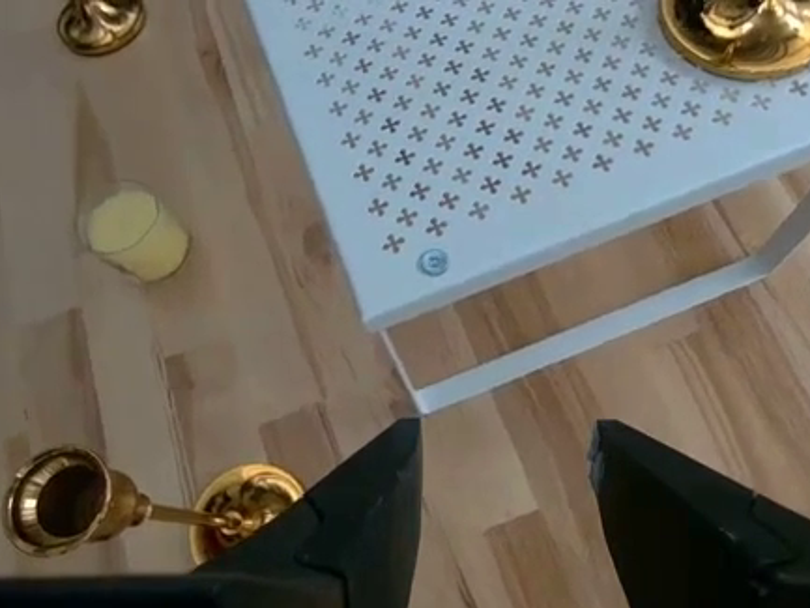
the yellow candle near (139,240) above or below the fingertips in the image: above
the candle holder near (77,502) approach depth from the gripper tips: 6.6 centimetres
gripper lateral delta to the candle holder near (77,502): left: 13.2 centimetres
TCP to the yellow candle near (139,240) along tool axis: 25.5 centimetres
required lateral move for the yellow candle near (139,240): left
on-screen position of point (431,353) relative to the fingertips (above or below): above
